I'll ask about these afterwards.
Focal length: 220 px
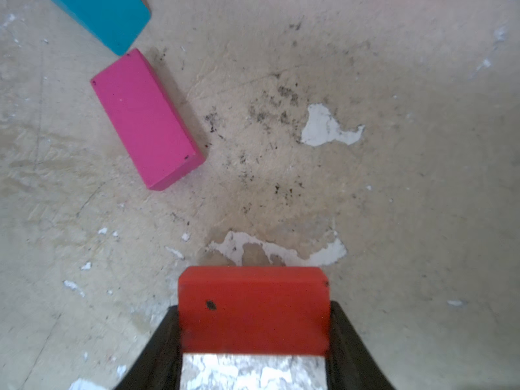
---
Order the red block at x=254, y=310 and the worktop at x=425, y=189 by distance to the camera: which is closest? the red block
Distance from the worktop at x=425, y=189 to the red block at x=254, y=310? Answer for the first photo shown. ~0.100 metres
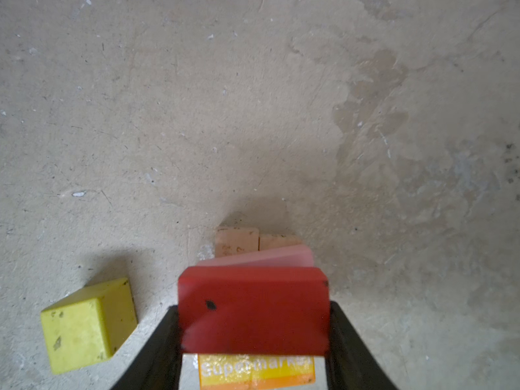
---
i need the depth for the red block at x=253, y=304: ~0.086 metres
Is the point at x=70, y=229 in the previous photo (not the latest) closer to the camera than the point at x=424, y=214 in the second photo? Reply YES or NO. YES
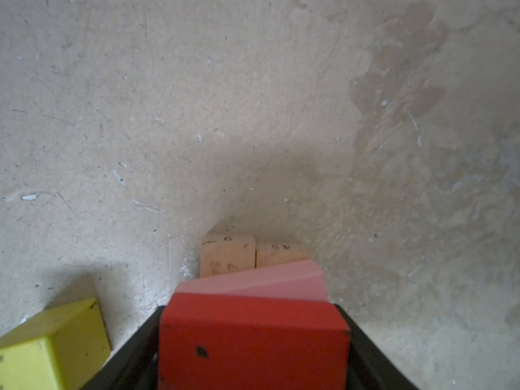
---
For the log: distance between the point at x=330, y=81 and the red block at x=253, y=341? ~0.110 metres
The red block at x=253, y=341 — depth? ~0.068 metres
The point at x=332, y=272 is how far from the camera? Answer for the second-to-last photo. ~0.143 metres
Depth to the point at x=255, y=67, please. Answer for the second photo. ~0.140 metres
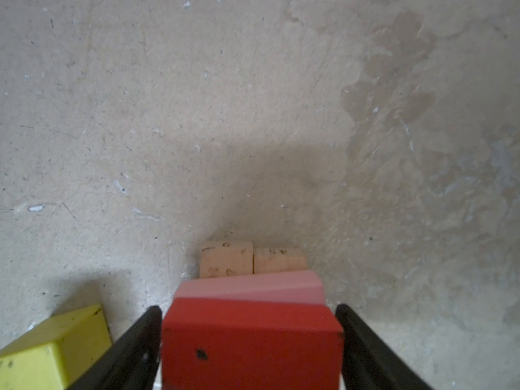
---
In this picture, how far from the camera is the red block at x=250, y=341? ~0.071 metres
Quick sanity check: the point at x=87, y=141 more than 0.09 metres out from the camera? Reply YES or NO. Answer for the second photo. YES
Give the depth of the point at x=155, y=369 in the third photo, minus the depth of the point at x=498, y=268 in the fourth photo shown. -0.053 metres
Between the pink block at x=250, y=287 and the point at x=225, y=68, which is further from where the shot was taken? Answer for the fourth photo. the point at x=225, y=68
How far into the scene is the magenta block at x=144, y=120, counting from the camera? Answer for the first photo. ~0.101 metres
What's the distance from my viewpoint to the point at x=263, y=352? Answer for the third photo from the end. ~0.086 metres
